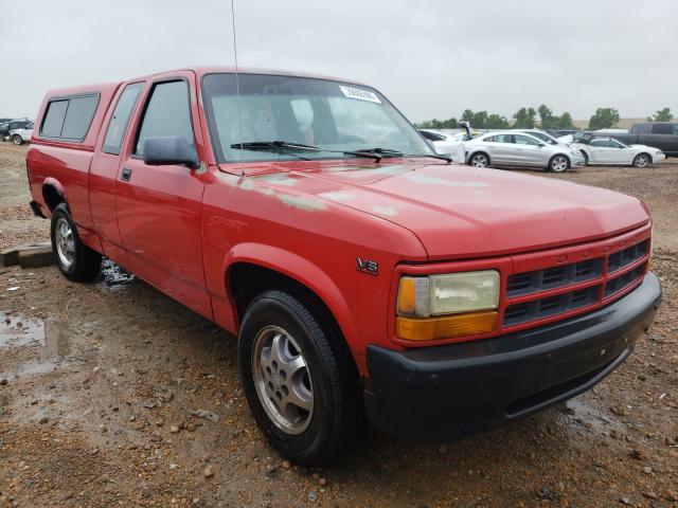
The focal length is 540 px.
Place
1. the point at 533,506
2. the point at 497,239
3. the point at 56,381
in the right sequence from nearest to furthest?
1. the point at 497,239
2. the point at 533,506
3. the point at 56,381

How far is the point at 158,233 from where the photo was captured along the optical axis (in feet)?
10.9

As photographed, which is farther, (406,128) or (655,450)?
(406,128)

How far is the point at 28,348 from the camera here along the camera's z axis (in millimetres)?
3793

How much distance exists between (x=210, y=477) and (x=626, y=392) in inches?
97.0

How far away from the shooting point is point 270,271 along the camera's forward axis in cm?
256

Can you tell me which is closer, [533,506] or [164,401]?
[533,506]

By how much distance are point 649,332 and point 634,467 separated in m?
1.78

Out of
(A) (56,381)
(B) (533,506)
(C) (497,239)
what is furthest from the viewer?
(A) (56,381)

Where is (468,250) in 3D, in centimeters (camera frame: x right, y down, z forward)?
(46, -1, 189)

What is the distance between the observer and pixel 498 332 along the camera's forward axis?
1.96 m

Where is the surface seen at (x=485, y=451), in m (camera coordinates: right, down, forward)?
(0.73, 0.99, 2.68)

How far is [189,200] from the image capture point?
2.93 metres

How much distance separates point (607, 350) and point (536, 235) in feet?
2.11

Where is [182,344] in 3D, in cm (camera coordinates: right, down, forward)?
(-113, 65, 387)

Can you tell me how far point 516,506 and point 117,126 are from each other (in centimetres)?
365

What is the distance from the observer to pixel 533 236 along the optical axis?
2014 millimetres

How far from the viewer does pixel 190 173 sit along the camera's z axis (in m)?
2.96

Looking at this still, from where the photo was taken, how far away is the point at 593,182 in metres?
15.1

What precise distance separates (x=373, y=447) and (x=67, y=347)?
2.40 metres

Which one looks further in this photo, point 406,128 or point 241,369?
point 406,128

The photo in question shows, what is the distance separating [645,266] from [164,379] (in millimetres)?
2829

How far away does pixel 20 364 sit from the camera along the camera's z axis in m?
3.55
